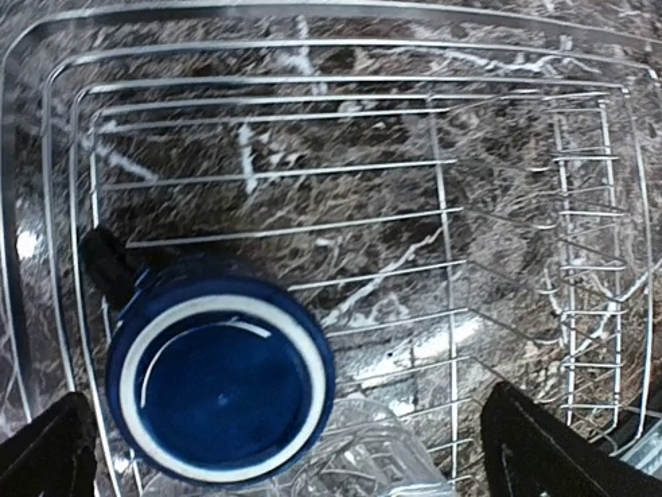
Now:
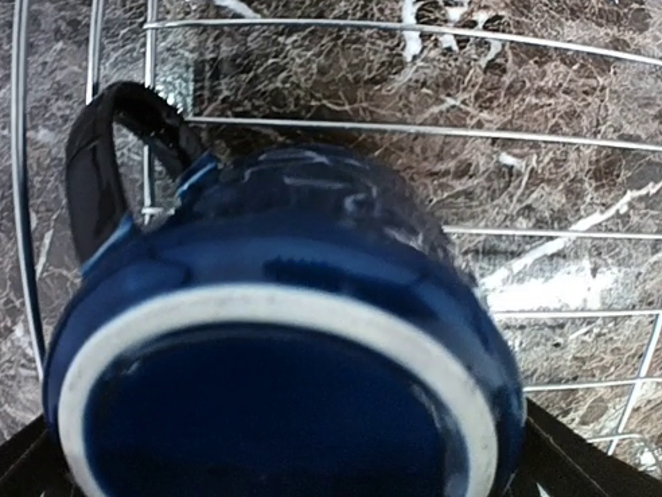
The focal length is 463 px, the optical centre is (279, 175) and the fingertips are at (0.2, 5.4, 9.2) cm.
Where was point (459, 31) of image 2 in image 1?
[279, 171]
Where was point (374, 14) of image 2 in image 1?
[225, 167]
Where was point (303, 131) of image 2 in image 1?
[192, 245]
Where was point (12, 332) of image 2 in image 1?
out of view
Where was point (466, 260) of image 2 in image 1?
[308, 308]
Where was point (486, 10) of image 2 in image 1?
[295, 152]
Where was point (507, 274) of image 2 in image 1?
[339, 313]
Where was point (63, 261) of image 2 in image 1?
[36, 357]
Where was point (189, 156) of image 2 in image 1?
[132, 268]
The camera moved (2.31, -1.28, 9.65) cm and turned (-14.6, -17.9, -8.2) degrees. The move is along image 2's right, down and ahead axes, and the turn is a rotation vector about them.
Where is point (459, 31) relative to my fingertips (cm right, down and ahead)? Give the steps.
Match in image 1: (279, 171)
Lens distortion: too large to triangulate
Depth ≈ 15.1 cm
Right of the camera ≈ 6.4 cm
Down from the camera ≈ -5.1 cm
From the fingertips = (right, down, depth) - fingertips = (6.4, -5.1, 15.1) - (0.2, 5.4, 9.2) = (6.2, -10.5, 5.9) cm
Between the fingers? no
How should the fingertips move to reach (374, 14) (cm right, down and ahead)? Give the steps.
Match in image 1: (225, 167)
Lens distortion: too large to triangulate
Depth ≈ 15.3 cm
Right of the camera ≈ 3.3 cm
Down from the camera ≈ -5.6 cm
From the fingertips = (right, down, depth) - fingertips = (3.3, -5.6, 15.3) - (0.2, 5.4, 9.2) = (3.1, -11.0, 6.1) cm
Between the fingers? no
